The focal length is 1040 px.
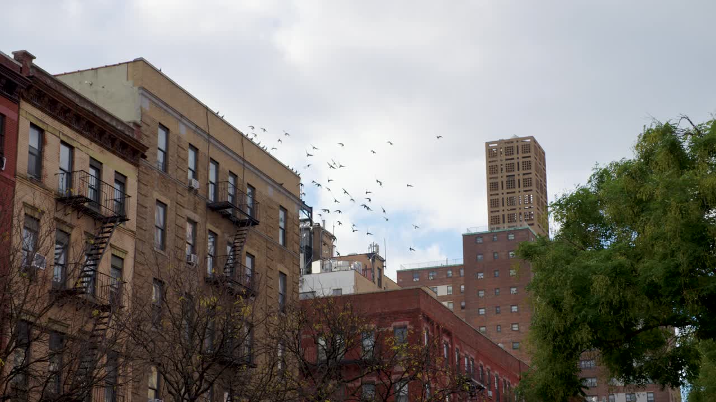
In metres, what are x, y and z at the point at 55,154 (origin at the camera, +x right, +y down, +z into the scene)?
(-10.41, -1.59, 35.81)

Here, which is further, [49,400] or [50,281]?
[50,281]

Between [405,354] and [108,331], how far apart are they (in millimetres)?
13781

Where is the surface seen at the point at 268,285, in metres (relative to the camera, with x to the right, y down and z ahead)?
(-4.25, 4.01, 49.66)

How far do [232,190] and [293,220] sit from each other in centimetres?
654

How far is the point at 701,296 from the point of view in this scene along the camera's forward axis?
33531 mm

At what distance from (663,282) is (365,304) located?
103ft

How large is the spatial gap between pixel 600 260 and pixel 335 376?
1103 centimetres

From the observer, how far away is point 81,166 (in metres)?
37.1

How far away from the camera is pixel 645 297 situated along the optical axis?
1368 inches

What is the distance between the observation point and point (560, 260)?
38.3 m

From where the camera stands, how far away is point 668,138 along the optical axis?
119 ft

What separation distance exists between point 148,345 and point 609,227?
59.5 feet

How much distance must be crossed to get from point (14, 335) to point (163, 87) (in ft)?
65.8

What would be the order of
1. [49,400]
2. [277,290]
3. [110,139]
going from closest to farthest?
[49,400]
[110,139]
[277,290]

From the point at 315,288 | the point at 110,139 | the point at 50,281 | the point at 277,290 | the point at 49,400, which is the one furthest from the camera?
the point at 315,288

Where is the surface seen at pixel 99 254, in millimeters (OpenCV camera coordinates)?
(-9065, 1876, 36594)

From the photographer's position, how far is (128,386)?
37188mm

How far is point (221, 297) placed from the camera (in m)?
36.2

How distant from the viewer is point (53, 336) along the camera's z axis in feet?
113

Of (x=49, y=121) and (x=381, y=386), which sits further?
(x=381, y=386)

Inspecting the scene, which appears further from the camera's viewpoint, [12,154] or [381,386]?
[381,386]

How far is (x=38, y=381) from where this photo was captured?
86.9 feet
